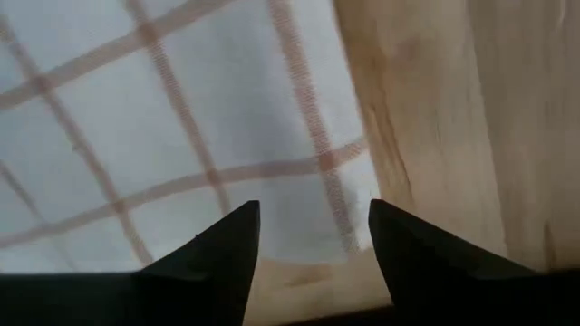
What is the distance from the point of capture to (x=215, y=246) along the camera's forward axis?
0.07 metres

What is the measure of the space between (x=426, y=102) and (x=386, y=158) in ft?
0.09

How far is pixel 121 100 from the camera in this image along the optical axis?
4.97 inches

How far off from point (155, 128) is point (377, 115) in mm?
96

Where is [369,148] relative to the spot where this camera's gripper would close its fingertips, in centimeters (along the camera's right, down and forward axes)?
(2.3, -2.5, 1.7)

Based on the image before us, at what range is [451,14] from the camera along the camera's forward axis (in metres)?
0.10

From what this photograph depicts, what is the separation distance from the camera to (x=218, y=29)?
0.11 m

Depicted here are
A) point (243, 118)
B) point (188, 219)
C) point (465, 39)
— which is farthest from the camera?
point (188, 219)

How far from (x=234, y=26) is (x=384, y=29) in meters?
0.05

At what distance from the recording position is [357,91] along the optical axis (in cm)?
11.6

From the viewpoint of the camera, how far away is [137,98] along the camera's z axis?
12.5 cm

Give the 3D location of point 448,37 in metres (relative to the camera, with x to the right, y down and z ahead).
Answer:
(0.056, -0.044, 0.102)

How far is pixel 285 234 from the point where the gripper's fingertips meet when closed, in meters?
0.05

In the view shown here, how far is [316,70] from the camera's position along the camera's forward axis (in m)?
0.11

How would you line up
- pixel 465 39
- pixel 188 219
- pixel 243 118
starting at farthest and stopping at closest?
pixel 188 219 > pixel 243 118 > pixel 465 39

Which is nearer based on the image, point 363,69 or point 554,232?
point 363,69

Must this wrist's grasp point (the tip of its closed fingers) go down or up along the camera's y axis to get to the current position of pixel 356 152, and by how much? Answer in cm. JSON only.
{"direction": "up", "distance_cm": 2.3}

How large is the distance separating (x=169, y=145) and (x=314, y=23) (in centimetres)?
8.2

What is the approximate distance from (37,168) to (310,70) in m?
0.15

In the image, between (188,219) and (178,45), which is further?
(188,219)

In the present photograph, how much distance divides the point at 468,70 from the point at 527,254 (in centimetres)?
10.3

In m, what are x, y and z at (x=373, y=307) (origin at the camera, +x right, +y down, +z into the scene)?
(0.050, 0.086, 0.174)

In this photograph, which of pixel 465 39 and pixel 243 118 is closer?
pixel 465 39

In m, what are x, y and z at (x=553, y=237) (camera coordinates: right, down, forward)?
(0.124, 0.035, 0.137)

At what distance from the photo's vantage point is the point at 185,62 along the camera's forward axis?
116mm

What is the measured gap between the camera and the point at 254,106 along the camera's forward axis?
0.12 m

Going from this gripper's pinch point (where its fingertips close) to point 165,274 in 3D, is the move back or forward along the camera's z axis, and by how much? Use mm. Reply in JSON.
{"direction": "back", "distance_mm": 54}
